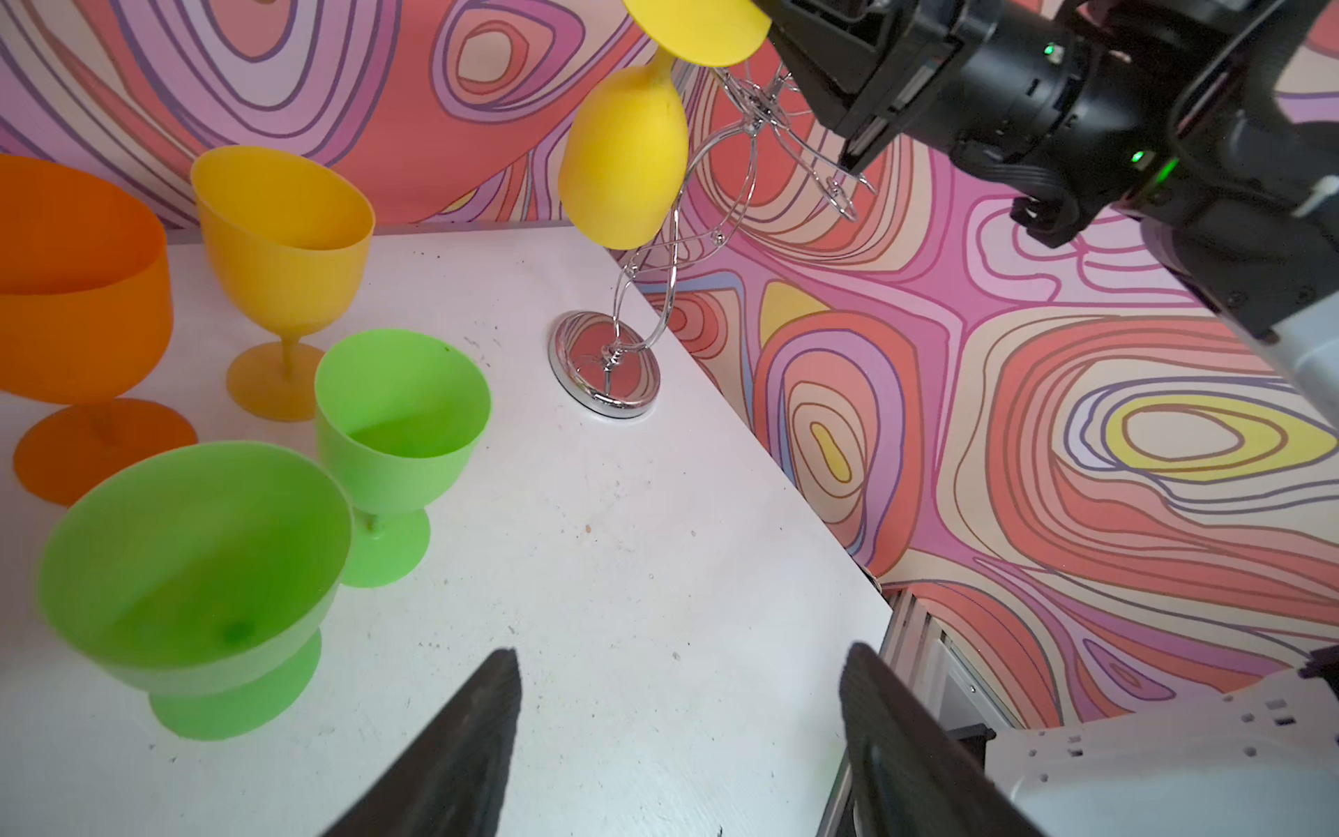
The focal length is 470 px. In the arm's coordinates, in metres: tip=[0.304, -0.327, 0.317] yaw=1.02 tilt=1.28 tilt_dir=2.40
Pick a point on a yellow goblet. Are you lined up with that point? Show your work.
Yellow goblet: at (286, 219)
Where the gripper would land, going straight down: (394, 824)
Gap right in the image ≈ -0.189 m
Gap up in the image ≈ 0.271 m
Image right, in the arm's axes = (cos(yaw), sin(yaw)) = (cos(1.02), sin(1.02)) = (0.523, 0.852)
Image up, in the arm's axes = (-sin(yaw), cos(yaw)) = (-0.852, 0.523)
Move = gap right × image right + gap up × image up = -0.189 × (0.523, 0.852) + 0.271 × (-0.852, 0.523) = (-0.330, -0.019) m
Target = tip + move = (0.304, -0.327) + (-0.330, -0.019) = (-0.026, -0.346) m
Distance to move = √((-0.330)² + (-0.019)²) = 0.331 m
Lined up (within 0.02 m)? 0.331 ≥ 0.02, so no
